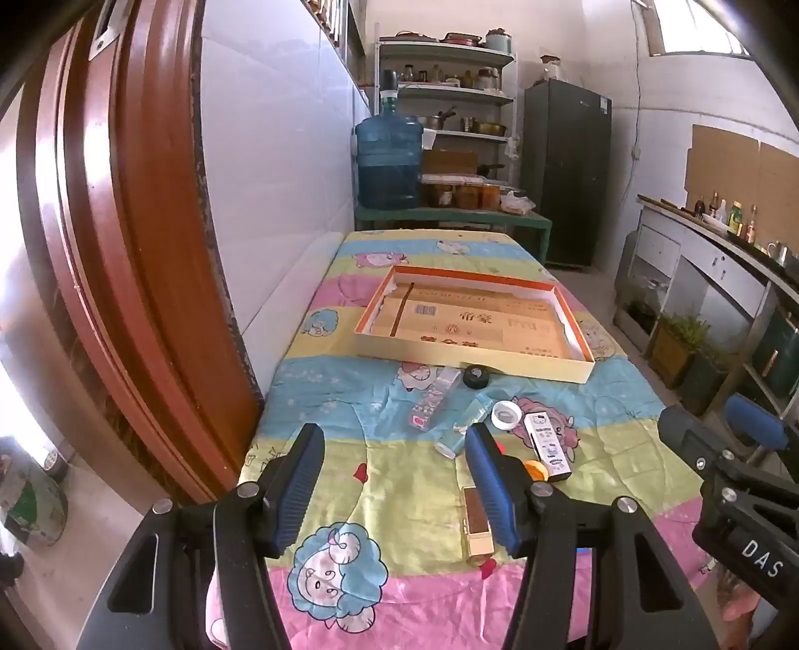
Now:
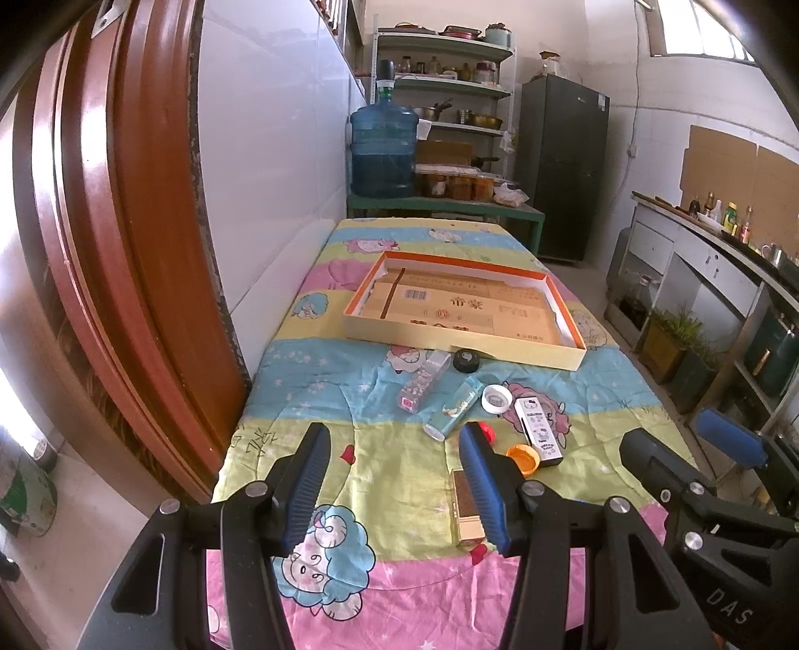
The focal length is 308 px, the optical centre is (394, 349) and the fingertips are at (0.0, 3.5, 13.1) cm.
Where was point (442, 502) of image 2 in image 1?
[453, 519]
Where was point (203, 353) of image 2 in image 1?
[216, 375]
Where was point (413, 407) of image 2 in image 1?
[424, 425]
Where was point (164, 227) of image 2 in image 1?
[173, 253]
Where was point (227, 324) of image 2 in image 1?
[239, 345]
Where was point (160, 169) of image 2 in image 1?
[166, 195]
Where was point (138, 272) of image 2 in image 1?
[149, 298]
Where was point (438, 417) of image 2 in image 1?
[449, 435]
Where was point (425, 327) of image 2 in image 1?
[435, 344]
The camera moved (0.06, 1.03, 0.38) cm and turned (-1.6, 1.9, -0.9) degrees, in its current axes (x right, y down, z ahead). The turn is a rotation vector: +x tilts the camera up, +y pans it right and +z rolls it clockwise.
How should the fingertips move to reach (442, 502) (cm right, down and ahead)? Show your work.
In image 1: (453, 519)
Lens distortion: too large to triangulate
Depth ≈ 21.4 cm
Right of the camera ≈ 3.7 cm
Down from the camera ≈ 11.8 cm
From the fingertips = (right, down, depth) − fingertips = (3.7, 11.8, 21.4) − (0.0, 3.5, 13.1) = (3.7, 8.3, 8.3) cm
If I closed now, would that point be between the fingertips? no
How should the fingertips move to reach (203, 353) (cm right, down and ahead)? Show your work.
In image 1: (216, 375)
Lens distortion: too large to triangulate
Depth ≈ 22.9 cm
Right of the camera ≈ -16.6 cm
Down from the camera ≈ 0.3 cm
From the fingertips = (right, down, depth) − fingertips = (-16.6, 0.3, 22.9) − (0.0, 3.5, 13.1) = (-16.6, -3.2, 9.8) cm
If I closed now, would that point be between the fingertips? no
